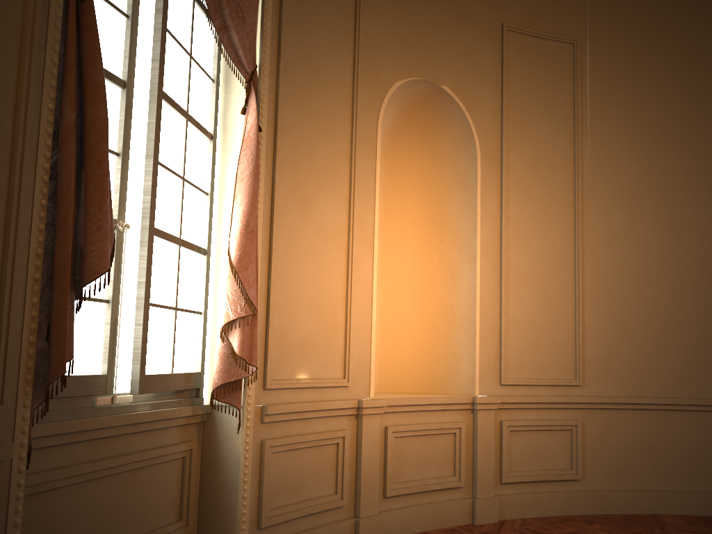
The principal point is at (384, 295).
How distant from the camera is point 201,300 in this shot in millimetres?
3204

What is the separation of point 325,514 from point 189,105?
237cm

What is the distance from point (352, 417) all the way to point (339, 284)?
2.71 ft

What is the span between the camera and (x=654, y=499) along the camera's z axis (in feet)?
15.6

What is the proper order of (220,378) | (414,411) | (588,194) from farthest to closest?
1. (588,194)
2. (414,411)
3. (220,378)

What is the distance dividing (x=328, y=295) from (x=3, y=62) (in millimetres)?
2195

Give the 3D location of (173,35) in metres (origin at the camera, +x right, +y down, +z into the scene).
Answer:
(-0.98, -1.21, 2.86)

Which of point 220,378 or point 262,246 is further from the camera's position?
point 262,246

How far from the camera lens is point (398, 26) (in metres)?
4.29

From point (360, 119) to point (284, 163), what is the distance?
0.79m

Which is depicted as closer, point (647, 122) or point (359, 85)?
point (359, 85)

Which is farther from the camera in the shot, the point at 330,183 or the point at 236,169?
the point at 330,183

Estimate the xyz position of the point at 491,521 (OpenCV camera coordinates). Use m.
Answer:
(0.76, 1.60, 4.36)

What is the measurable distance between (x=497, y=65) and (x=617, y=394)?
2.73 meters

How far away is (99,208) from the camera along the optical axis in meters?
2.00

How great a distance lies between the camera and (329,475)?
3647mm

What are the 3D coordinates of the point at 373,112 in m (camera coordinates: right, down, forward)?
(-0.07, -1.21, 4.08)

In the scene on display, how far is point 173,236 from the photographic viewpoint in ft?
9.41

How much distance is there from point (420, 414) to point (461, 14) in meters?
2.99

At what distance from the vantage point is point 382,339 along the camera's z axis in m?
4.60

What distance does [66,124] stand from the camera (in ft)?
6.51

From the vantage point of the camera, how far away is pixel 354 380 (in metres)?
3.83

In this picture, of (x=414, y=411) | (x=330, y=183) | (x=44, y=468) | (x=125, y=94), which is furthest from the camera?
(x=414, y=411)
